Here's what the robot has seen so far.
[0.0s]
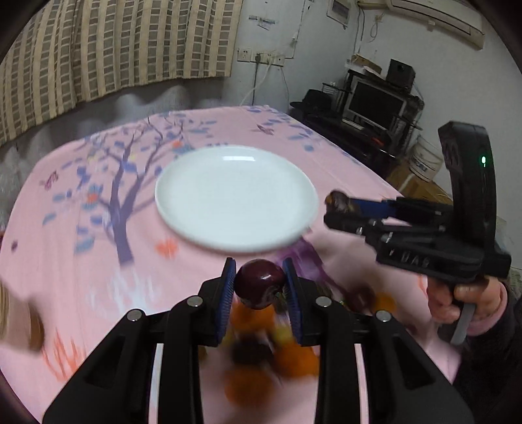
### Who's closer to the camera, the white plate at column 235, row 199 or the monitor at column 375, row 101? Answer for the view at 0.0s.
When the white plate at column 235, row 199 and the monitor at column 375, row 101 are compared by distance to the camera, the closer is the white plate.

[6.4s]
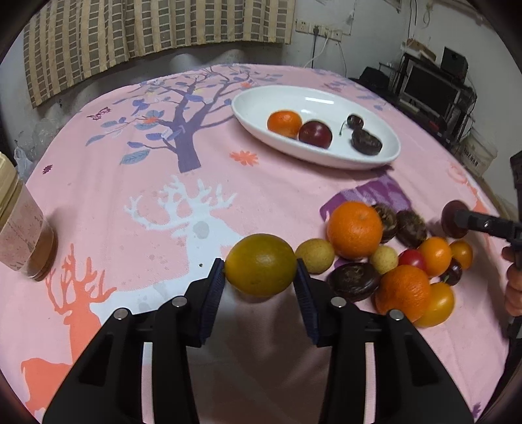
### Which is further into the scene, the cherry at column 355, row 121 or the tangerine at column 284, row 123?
Of the cherry at column 355, row 121 and the tangerine at column 284, row 123, the more distant from the viewpoint is the cherry.

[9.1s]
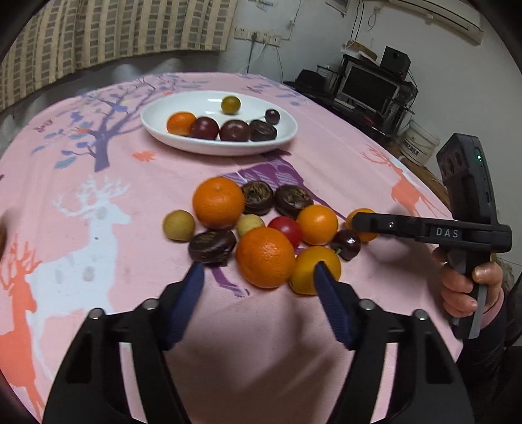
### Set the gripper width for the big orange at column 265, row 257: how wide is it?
The span of the big orange at column 265, row 257 from edge to edge is 4.1 cm.

